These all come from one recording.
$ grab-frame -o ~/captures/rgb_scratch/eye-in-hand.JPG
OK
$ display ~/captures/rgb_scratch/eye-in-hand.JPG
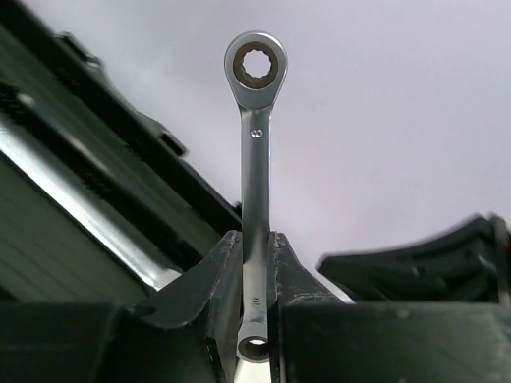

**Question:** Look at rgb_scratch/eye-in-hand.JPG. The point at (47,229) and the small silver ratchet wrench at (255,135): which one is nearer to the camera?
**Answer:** The small silver ratchet wrench at (255,135), by the look of it.

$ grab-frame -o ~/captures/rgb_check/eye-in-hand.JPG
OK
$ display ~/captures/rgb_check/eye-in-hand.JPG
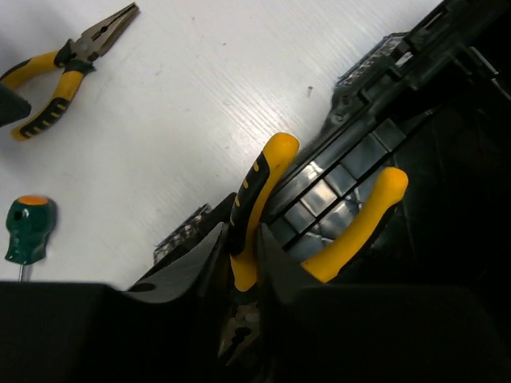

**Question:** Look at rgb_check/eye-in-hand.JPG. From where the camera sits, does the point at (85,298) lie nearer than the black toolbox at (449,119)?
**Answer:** Yes

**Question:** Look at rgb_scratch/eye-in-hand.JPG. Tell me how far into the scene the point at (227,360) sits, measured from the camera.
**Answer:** The point at (227,360) sits about 4.0 in away.

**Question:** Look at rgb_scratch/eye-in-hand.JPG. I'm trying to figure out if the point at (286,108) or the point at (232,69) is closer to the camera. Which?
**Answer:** That would be the point at (232,69).

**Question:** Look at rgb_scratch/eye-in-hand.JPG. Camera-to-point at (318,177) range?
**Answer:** It's 22.7 in away.

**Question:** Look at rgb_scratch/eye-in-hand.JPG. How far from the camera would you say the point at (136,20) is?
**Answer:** Maybe 20.3 in.

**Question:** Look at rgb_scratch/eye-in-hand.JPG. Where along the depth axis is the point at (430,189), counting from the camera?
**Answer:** 21.0 in or so.

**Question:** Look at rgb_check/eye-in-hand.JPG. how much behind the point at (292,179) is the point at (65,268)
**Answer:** I'd say 4.5 in.

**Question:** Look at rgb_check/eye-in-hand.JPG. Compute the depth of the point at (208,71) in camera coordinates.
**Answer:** The depth is 11.4 in.

